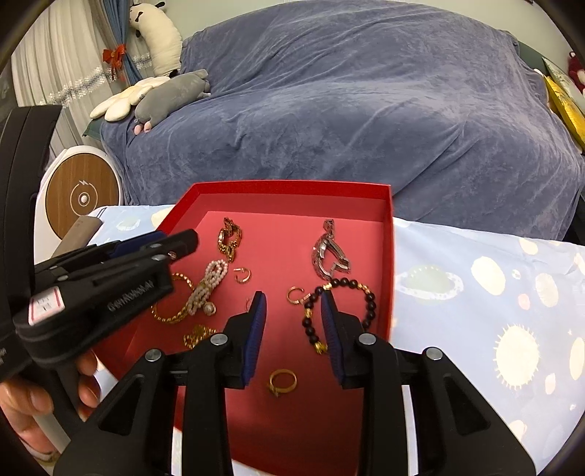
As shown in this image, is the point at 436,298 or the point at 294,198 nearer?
the point at 436,298

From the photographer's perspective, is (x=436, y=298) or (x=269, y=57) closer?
(x=436, y=298)

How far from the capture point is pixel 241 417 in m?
0.128

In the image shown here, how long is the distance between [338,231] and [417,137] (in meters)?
0.471

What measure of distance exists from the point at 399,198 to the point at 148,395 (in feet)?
2.216

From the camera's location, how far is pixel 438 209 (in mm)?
563

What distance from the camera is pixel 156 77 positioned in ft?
3.611

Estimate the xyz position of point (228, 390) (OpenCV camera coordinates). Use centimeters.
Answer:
(-5.1, 12.1, 14.4)

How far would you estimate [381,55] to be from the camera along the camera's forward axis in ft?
2.102

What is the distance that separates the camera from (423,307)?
0.528 feet

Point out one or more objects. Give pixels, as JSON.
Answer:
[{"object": "gold ring", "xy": [282, 381]}, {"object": "red tray", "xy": [388, 256]}, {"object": "dark bead bracelet", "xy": [340, 311]}]

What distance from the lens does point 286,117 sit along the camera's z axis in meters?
0.590

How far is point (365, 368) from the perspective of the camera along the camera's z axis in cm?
6.5

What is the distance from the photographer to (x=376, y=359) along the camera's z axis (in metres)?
0.065

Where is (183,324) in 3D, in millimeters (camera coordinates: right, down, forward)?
(-106, 84, 190)

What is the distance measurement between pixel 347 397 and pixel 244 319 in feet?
0.342

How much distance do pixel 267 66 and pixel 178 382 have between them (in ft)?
3.746
